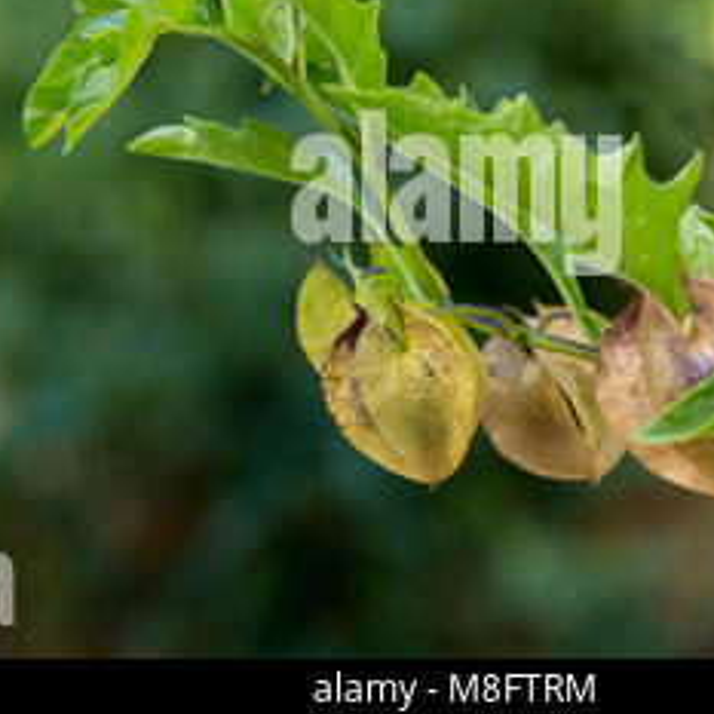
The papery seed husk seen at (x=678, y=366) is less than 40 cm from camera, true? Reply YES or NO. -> YES
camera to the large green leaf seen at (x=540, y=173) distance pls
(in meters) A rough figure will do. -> The depth is 0.29 m.
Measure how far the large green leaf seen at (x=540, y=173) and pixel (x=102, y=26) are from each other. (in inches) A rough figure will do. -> The distance is about 3 in.
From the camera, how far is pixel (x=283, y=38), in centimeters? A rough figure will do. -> Maybe 32 cm.
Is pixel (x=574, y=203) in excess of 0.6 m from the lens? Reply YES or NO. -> NO
